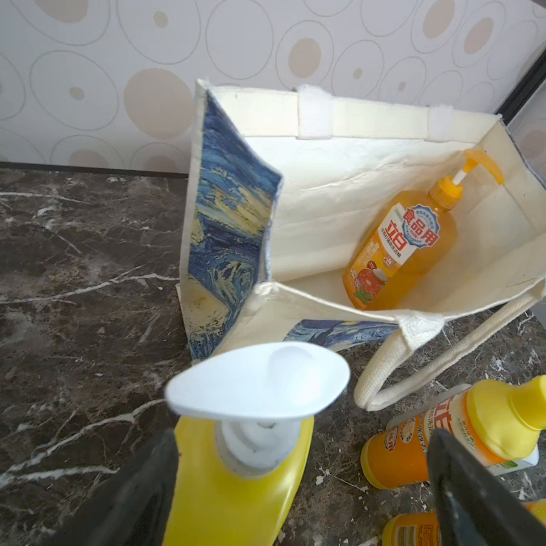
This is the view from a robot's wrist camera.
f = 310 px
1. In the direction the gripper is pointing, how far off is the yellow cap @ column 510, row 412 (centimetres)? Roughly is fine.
Approx. 9 cm.
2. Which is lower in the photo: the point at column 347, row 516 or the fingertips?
The point at column 347, row 516.
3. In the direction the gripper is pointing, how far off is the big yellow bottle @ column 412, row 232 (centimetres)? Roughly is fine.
Approx. 31 cm.
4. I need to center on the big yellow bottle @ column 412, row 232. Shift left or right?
Right.
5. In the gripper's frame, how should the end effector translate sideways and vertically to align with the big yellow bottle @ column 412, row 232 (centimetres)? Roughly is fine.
Right by 14 cm, down by 5 cm.
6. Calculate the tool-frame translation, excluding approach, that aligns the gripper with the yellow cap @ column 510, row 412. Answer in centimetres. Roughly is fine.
Right by 15 cm, down by 9 cm.
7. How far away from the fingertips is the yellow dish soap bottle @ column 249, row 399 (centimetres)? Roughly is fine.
Approx. 2 cm.
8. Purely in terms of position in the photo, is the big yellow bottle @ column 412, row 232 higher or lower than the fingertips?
Higher.
